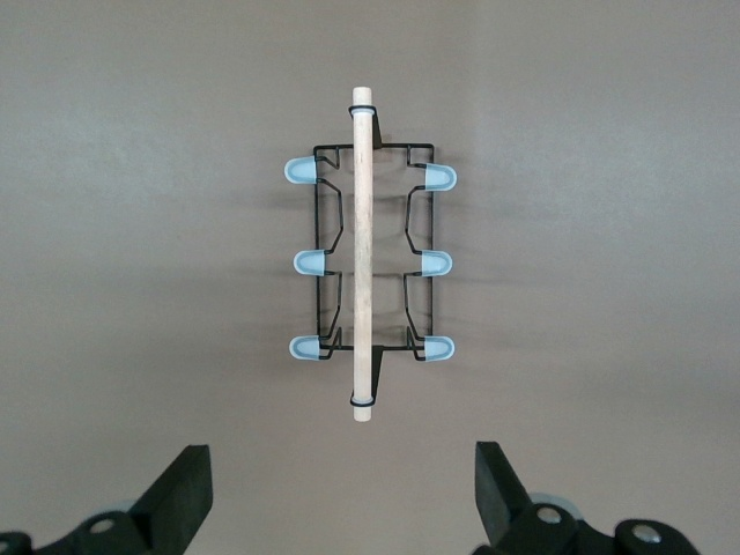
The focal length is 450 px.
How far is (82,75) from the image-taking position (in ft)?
1.612

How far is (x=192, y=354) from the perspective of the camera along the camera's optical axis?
529 mm

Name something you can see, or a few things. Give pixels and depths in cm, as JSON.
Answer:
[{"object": "holder", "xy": [430, 264], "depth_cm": 46.0}]

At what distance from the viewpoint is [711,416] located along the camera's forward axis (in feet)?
1.663

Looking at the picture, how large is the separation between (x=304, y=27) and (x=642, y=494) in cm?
65.3

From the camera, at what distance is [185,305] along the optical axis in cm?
52.2

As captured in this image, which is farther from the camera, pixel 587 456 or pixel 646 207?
pixel 587 456

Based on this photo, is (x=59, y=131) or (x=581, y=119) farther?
(x=59, y=131)

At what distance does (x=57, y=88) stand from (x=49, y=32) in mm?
57

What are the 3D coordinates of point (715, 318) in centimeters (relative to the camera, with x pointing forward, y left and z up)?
(49.2, -37.8, -4.0)

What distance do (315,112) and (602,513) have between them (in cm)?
57.2

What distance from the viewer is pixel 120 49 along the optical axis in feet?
1.592

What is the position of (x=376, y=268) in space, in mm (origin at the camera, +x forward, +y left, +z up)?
(504, -3, 15)

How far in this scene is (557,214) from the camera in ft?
1.593

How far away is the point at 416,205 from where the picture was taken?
49.2cm

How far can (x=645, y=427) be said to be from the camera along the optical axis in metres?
0.513

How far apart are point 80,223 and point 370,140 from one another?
0.391m
